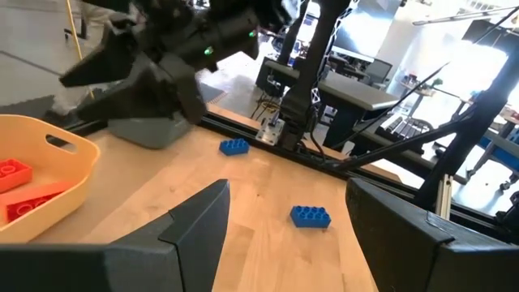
(1) Trimming the picture strip by strip from its bottom, does the blue studded plastic brick seen at [310, 217] survive longer than the orange-red block seen at [15, 171]?
Solution: no
(2) Turn this photo 90° to the right: does the orange-red block seen at [15, 171] end up below or above the blue studded plastic brick seen at [310, 217]?
Solution: above
(3) If the arm must stay on the far side of the blue studded plastic brick seen at [310, 217] from the orange-red block seen at [15, 171], which side of the blue studded plastic brick seen at [310, 217] should it be on, right or left?
Solution: right
(4) After mirroring the image left-to-right, which would appear higher, the blue studded plastic brick seen at [310, 217] or the orange-red block seen at [15, 171]?
Solution: the orange-red block
(5) Where should a text box go to avoid covering the orange tray seen at [60, 165], right or left?
Solution: right
